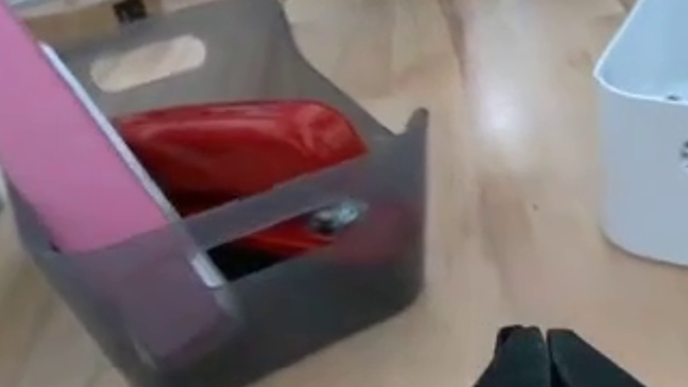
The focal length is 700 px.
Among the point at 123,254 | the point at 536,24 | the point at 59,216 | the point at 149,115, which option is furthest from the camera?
the point at 536,24

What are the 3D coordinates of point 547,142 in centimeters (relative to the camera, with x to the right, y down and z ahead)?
(11.4, -2.9, 38.0)

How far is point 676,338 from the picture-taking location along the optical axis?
24.6cm

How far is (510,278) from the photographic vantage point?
0.960 ft

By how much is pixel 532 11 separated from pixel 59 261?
43.0 centimetres

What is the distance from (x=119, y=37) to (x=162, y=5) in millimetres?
311

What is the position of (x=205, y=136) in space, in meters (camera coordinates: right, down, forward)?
(-0.052, -0.022, 0.291)

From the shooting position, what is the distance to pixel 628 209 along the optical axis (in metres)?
0.278

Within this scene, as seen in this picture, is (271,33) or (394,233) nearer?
(394,233)

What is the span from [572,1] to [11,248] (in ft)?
1.412

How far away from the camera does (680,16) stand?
1.265 feet

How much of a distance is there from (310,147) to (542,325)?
0.113m

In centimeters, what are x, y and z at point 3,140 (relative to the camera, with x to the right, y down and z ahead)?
(-10.8, -1.6, 25.4)

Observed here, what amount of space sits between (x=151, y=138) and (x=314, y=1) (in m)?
0.353

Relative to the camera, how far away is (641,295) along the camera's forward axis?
0.881 feet

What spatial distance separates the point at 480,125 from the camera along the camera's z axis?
0.408m

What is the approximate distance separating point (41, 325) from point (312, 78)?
0.165 m

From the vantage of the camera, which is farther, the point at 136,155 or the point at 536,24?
the point at 536,24

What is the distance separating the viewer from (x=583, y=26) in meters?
0.507

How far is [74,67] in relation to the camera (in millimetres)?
377

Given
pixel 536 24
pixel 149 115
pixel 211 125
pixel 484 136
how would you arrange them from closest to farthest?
pixel 211 125
pixel 149 115
pixel 484 136
pixel 536 24

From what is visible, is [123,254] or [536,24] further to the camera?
[536,24]

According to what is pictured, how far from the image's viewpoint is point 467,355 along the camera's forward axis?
0.260 meters
